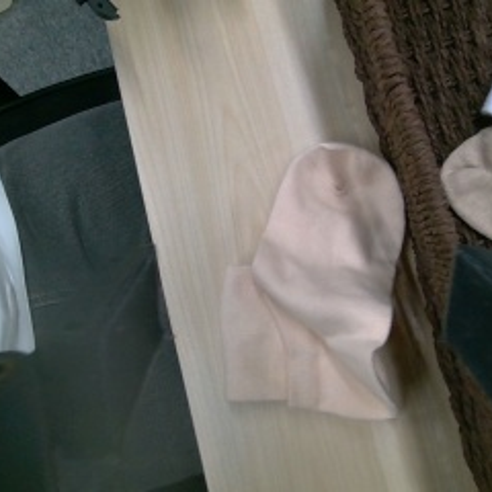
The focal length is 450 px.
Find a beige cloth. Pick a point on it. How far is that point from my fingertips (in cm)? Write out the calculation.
Where the fingertips would meet: pixel (299, 271), depth ≈ 11.2 cm
Beige cloth: pixel (308, 300), depth ≈ 27.8 cm
Forward = object depth − fingertip depth = 27.8 − 11.2 = 16.6 cm
Right of the fingertips ≈ 1.9 cm
Down from the fingertips ≈ 2.8 cm
Total distance = √(forward² + right² + down²) = √(16.6² + 1.9² + 2.8²) = 16.9 cm
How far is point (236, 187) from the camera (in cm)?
29.6
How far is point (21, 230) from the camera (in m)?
0.397
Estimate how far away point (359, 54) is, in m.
0.282
